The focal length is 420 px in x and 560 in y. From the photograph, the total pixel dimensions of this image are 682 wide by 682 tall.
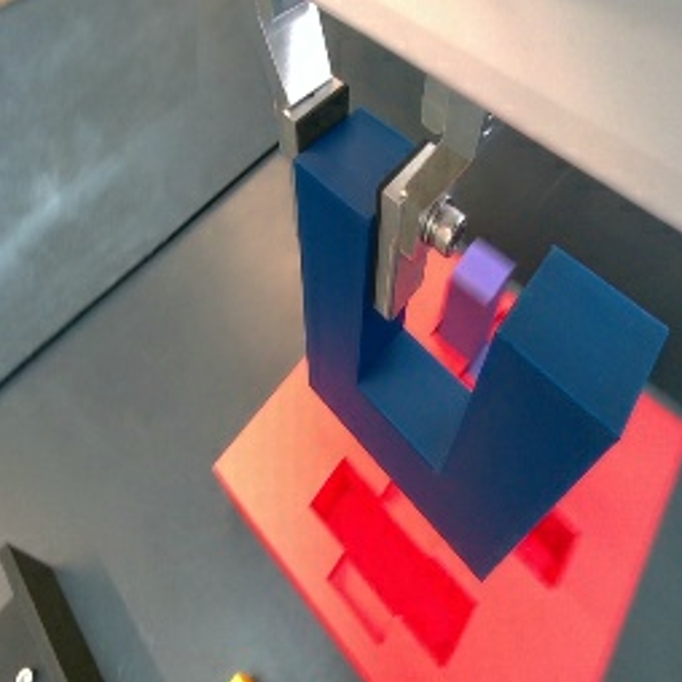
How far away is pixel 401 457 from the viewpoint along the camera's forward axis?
17.5 centimetres

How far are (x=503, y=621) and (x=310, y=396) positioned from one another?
0.159 meters

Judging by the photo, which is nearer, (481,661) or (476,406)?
(476,406)

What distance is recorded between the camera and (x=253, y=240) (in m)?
0.443

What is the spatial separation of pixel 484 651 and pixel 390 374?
0.142 m

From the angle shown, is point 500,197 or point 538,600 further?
point 500,197

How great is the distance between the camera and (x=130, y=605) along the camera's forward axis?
11.55 inches

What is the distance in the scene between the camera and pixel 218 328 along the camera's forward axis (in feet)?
1.295

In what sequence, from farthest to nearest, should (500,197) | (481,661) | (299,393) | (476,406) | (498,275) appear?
(500,197), (299,393), (498,275), (481,661), (476,406)

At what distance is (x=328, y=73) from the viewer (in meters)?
0.135

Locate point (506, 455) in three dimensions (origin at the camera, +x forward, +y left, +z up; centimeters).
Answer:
(12.2, -4.8, -2.5)

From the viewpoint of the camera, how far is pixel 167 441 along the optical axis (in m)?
0.347

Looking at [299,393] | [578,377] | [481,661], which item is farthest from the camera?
[299,393]

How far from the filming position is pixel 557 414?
10.1cm

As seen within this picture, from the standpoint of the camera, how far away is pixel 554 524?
27.1 cm

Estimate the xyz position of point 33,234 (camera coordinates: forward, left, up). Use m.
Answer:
(0.382, 0.287, 0.074)

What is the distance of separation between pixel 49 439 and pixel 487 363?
14.90 inches

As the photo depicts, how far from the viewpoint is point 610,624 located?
23.5 cm

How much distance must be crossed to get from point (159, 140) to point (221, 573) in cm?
33.4

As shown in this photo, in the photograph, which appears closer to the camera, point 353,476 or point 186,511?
point 353,476

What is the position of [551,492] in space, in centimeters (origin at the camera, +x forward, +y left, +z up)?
(11.4, -5.7, -3.1)

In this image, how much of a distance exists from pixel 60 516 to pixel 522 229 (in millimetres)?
420

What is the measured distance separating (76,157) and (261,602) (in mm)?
356
